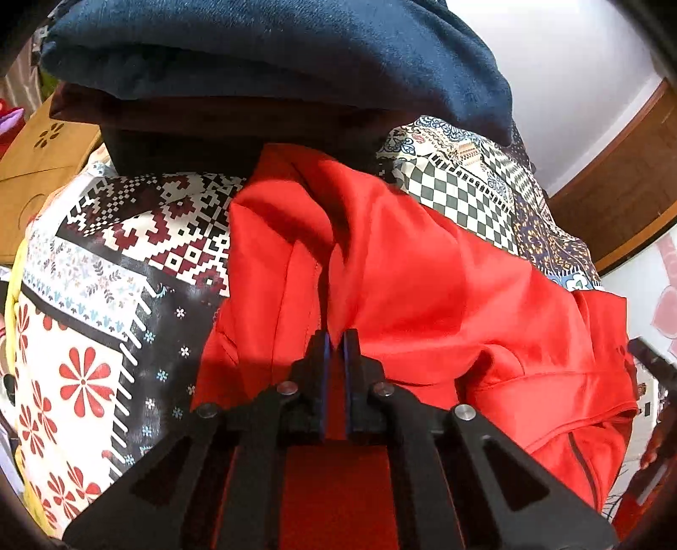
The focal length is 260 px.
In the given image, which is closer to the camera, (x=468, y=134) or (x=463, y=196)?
(x=463, y=196)

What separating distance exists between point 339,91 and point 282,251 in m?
0.086

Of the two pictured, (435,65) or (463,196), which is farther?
(463,196)

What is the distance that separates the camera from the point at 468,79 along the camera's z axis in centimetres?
8.9

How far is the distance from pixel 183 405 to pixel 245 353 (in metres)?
0.054

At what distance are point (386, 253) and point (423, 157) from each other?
17.2cm

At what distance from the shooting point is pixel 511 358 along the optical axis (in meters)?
0.136

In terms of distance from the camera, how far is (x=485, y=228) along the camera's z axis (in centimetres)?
25.5

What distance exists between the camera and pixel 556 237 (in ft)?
1.267

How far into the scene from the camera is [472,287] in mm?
138

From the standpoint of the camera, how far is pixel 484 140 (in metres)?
0.304

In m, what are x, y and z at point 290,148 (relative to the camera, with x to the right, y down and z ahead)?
(-0.029, -0.076, 0.143)

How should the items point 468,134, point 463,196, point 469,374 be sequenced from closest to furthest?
point 469,374, point 463,196, point 468,134

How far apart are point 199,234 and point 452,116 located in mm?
158

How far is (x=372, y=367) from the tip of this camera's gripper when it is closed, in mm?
41

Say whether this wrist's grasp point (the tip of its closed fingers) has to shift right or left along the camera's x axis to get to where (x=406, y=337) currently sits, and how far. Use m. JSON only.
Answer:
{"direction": "right", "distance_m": 0.036}

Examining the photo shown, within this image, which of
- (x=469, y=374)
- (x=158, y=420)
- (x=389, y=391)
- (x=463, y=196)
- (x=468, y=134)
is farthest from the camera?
(x=468, y=134)

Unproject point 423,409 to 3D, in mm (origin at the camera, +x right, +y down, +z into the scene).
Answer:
(25, 40, 67)

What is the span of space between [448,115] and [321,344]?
117 millimetres

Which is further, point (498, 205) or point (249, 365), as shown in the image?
point (498, 205)

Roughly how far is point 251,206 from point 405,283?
9.3 centimetres

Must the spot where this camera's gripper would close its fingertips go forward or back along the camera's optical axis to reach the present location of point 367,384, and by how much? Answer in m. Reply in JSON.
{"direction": "back", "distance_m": 0.047}

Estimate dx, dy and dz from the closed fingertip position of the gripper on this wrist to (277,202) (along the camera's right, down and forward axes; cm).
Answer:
(-3.2, -7.3, 0.2)

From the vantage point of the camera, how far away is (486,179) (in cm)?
28.1

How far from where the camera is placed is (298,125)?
0.425 ft

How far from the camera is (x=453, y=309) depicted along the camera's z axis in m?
0.134

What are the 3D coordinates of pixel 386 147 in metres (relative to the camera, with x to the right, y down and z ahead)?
(0.051, -0.137, 0.253)
